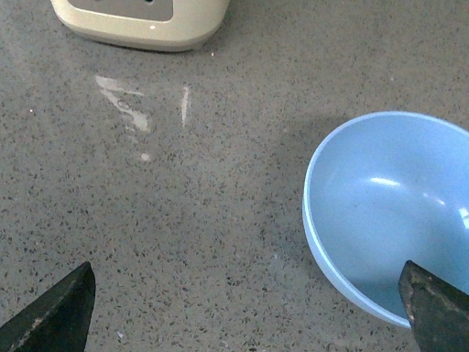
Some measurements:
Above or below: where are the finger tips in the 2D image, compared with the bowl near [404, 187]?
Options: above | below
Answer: below
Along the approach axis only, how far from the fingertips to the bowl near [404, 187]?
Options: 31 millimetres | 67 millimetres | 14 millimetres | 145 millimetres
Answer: 145 millimetres
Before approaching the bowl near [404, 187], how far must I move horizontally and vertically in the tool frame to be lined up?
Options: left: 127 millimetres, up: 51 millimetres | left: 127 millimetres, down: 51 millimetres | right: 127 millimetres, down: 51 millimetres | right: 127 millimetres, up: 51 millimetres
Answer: right: 127 millimetres, down: 51 millimetres
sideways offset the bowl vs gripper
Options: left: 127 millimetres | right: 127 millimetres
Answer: right: 127 millimetres
